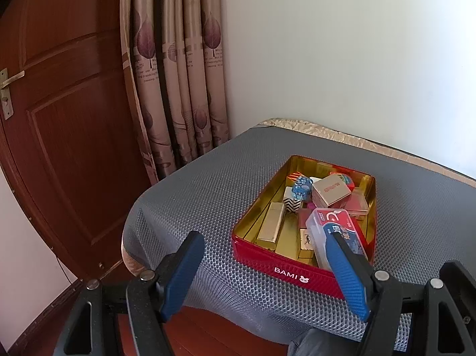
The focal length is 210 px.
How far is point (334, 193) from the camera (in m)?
0.30
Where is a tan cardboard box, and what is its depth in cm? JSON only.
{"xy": [331, 191], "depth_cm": 30.1}
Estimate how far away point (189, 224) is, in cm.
33.2
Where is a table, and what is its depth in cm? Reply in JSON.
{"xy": [368, 144], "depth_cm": 60.7}
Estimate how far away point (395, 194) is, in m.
0.40
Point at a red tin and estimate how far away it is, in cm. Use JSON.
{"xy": [288, 272], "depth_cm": 23.1}
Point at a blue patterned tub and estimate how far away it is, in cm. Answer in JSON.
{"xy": [301, 189], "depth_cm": 32.4}
